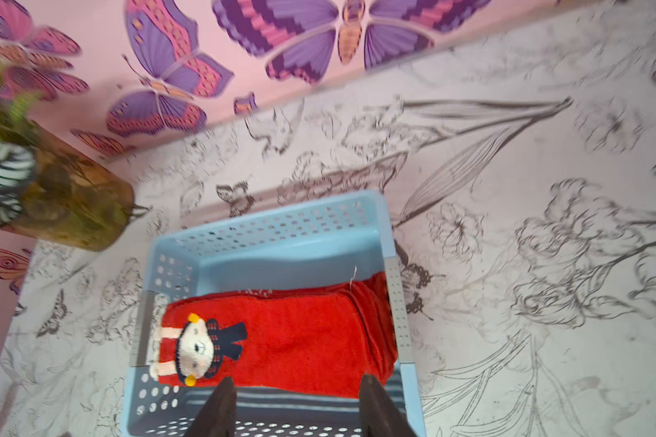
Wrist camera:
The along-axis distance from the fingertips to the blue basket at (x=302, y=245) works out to 256 mm.
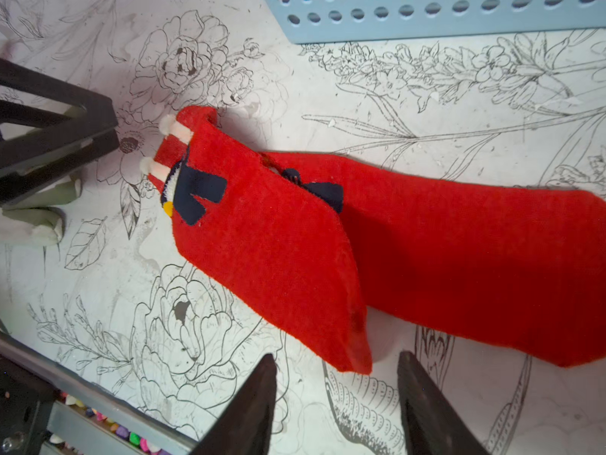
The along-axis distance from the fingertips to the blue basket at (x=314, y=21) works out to 150 mm.
